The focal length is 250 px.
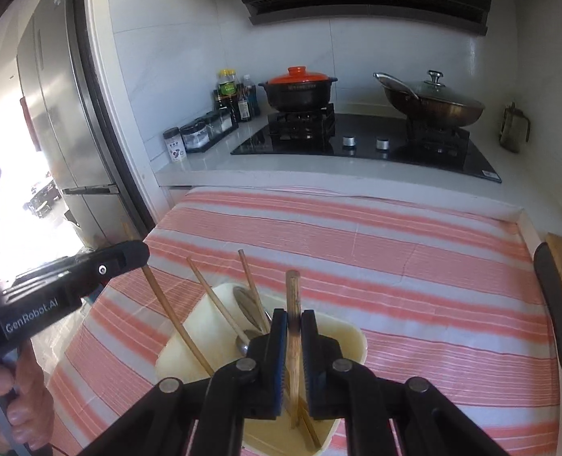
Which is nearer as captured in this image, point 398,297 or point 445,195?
point 398,297

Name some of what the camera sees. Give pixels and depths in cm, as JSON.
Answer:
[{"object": "worktop", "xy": [417, 293], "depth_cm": 32.4}]

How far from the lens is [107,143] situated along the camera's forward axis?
1.955 feet

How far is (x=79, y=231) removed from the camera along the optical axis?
4.543 ft

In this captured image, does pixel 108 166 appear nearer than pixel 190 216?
No

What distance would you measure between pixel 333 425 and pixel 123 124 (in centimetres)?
79.8

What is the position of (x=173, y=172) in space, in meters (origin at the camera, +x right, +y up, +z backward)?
(-0.328, 0.174, -0.698)

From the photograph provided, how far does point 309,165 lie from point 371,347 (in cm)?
42.3

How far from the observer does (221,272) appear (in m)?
0.421

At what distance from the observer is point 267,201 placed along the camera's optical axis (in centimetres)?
56.8

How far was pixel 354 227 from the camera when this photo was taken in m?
0.460

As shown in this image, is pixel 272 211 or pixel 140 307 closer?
pixel 140 307

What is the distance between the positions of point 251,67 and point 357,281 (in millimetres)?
1023

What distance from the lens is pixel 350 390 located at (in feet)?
0.195

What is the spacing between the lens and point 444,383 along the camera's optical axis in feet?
0.692

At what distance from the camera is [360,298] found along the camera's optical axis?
0.339 meters

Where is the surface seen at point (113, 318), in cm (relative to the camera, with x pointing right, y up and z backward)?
(-31.8, -16.2, -36.5)

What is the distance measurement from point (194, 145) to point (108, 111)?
1.056 ft
